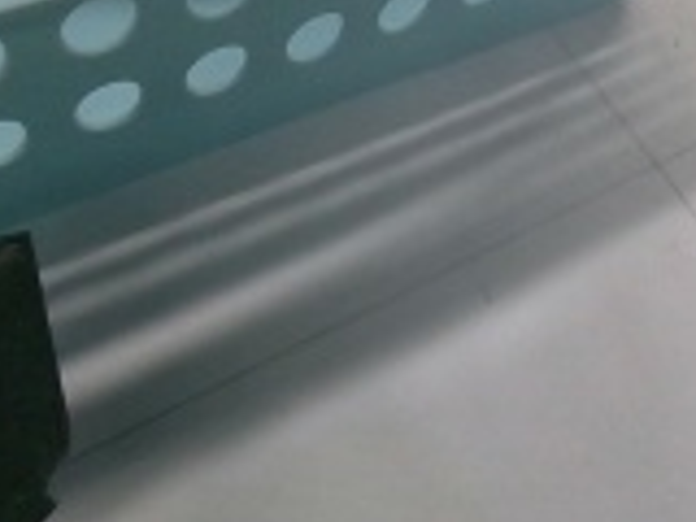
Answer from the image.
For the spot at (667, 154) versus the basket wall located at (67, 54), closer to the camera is the basket wall located at (67, 54).
